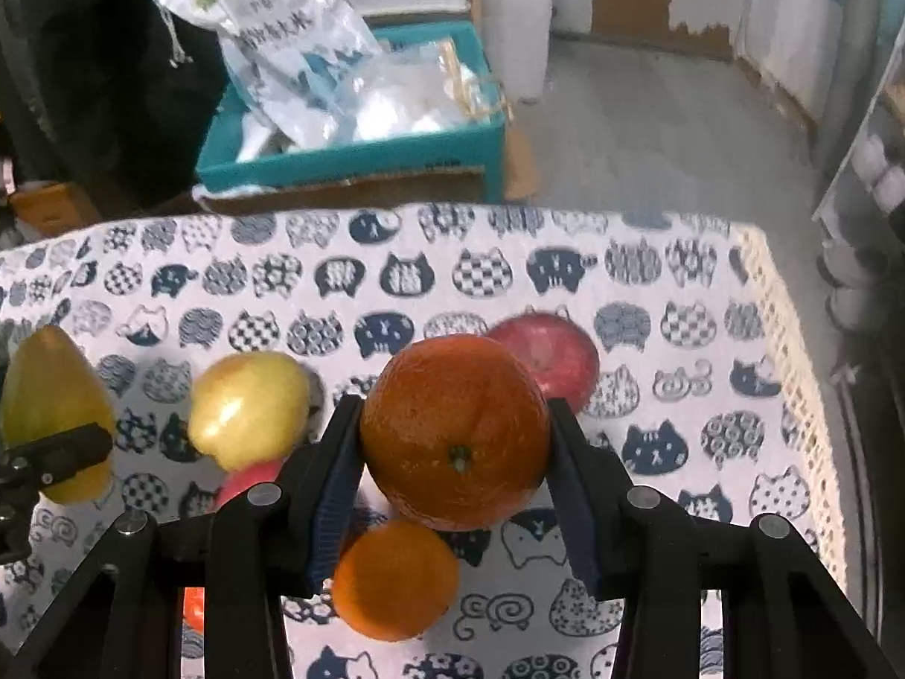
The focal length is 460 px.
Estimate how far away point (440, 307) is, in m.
0.31
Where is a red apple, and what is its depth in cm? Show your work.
Location: (551, 345)
Opposite edges: (519, 315), (591, 391)
Size in pixels = √((591 − 519)² + (391 − 315)²) = 105 px
Physical size ≈ 5.6 cm
Depth = focal length × physical size / size in pixels = 460 × 5.6 / 105 = 24.5 cm
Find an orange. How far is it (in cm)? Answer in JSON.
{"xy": [456, 419], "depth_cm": 9.2}
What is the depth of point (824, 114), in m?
0.87
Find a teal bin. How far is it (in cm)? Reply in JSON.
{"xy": [477, 144], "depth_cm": 46.3}
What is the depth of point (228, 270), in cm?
33.3
